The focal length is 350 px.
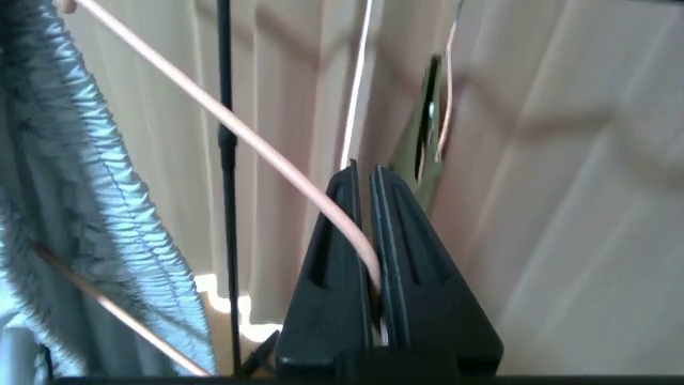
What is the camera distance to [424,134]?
510 millimetres

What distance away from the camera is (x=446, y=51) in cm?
44.5

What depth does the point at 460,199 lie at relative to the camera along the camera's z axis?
548 millimetres

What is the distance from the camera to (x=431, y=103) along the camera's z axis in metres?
0.482

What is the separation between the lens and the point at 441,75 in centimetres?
46.0

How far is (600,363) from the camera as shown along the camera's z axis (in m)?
0.620
